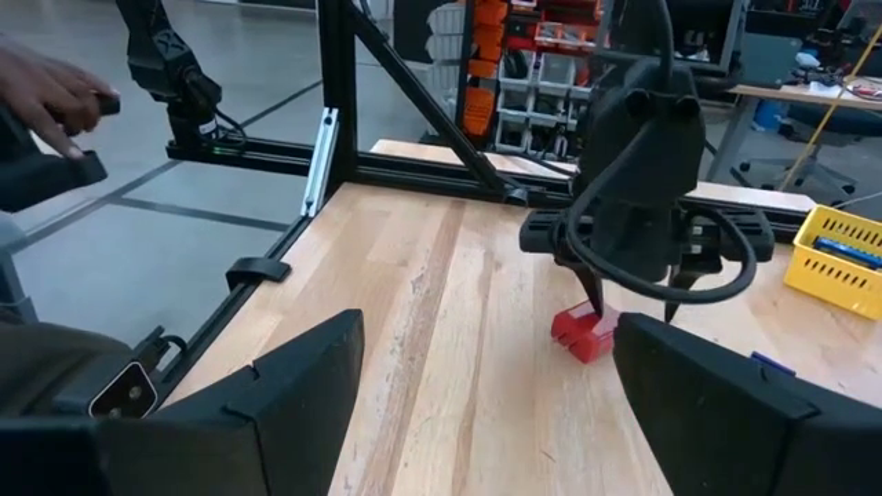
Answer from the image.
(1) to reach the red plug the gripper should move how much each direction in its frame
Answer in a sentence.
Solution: Move 11.1 centimeters to the right, 14.8 centimeters down and 25.0 centimeters forward.
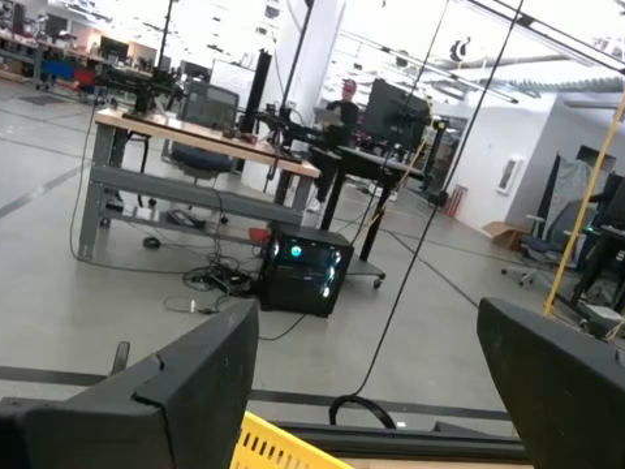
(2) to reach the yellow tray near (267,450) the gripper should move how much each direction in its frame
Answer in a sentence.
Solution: Move 5.5 centimeters to the left, 19.8 centimeters down and 14.3 centimeters forward.
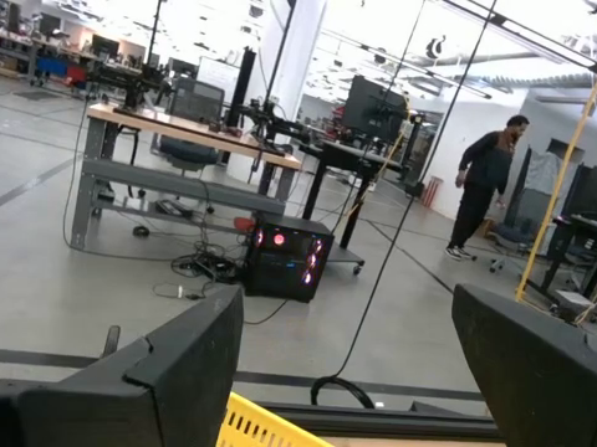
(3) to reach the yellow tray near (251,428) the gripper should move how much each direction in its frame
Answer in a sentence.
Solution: Move 5.5 centimeters to the left, 19.8 centimeters down and 14.3 centimeters forward.
